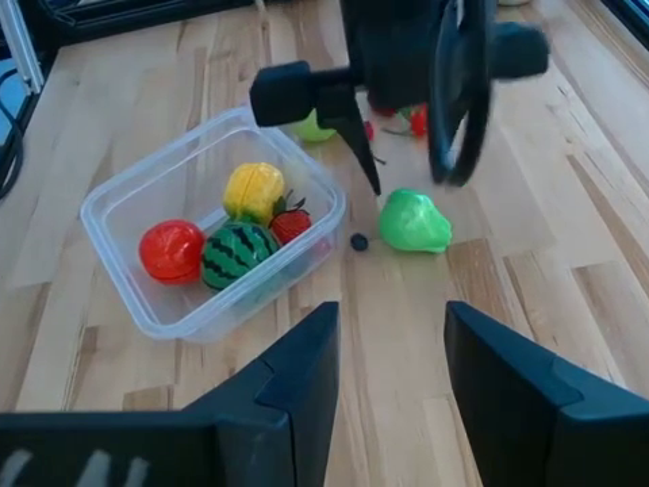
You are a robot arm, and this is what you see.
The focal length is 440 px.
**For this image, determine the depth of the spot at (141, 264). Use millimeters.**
396 mm.

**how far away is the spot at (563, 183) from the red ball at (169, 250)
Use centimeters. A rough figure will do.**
34 cm.

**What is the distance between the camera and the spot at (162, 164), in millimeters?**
388 mm.

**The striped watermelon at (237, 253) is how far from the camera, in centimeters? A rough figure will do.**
34 cm.

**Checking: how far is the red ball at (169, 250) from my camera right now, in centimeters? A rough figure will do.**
35 cm.

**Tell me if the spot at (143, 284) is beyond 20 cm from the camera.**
Yes.

